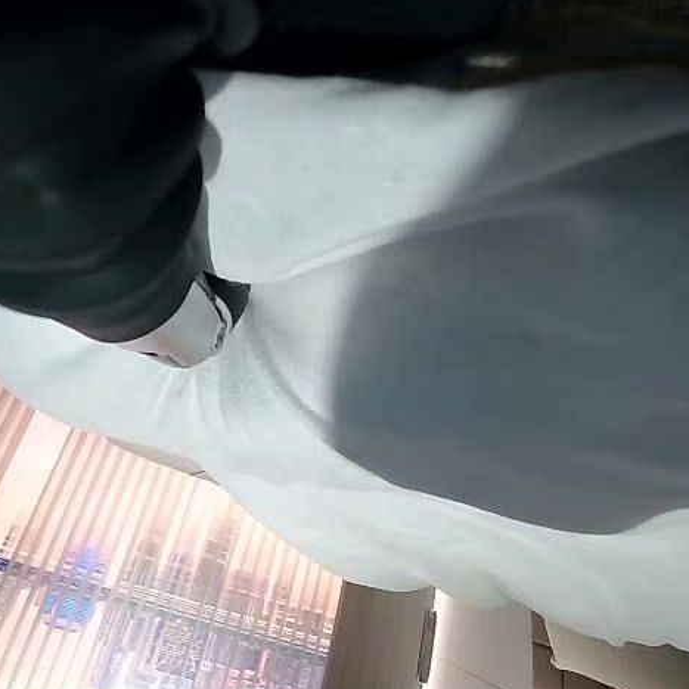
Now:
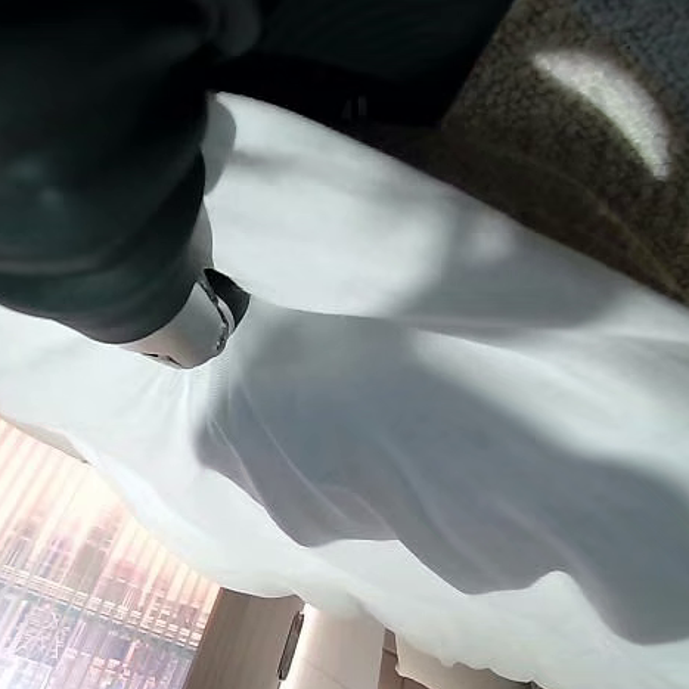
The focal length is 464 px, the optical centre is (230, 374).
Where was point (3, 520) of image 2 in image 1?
[127, 542]
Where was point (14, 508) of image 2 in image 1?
[134, 530]
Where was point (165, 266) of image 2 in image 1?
on the gripper
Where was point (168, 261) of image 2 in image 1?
on the gripper
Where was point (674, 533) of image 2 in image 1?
out of view
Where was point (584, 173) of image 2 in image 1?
moved
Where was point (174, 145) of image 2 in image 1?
on the gripper
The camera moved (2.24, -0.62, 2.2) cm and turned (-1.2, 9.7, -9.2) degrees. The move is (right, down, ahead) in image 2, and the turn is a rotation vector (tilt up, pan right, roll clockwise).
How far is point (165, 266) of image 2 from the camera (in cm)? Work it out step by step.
Same point in image 1: it moves with the camera, so can't triangulate
Depth ≈ 7.4 cm
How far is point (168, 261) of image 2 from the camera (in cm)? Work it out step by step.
Same point in image 1: it moves with the camera, so can't triangulate
Depth ≈ 7.4 cm
